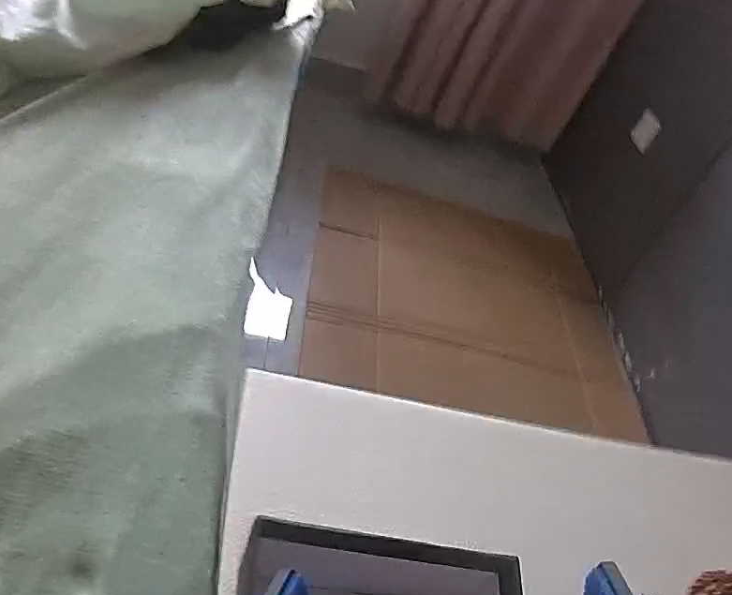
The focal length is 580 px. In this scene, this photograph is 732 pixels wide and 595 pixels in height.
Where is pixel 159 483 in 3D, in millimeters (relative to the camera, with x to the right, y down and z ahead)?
(-98, 81, 245)

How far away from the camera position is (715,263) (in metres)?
0.974

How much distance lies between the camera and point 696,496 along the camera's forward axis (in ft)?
1.111

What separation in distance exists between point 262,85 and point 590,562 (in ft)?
1.786

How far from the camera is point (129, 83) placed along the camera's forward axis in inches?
19.88

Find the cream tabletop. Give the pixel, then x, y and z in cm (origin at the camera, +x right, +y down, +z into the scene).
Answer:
(496, 476), at (7.2, 9.9, 30.4)

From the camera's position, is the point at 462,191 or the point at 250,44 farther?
the point at 462,191

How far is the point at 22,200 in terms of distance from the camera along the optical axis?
1.155 feet

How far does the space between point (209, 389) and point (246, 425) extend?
3.3cm

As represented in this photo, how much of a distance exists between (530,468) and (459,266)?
0.946 m

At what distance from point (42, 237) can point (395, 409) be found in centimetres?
25.3

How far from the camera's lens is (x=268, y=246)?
3.610 feet

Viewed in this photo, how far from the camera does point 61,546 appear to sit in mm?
205

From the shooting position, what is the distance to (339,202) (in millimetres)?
1277

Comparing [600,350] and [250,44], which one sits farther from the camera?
[600,350]

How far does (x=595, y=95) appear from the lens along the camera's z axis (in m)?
1.553

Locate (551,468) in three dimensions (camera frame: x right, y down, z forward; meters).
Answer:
(0.110, 0.101, 0.319)

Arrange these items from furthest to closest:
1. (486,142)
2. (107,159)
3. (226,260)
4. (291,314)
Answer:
1. (486,142)
2. (291,314)
3. (107,159)
4. (226,260)
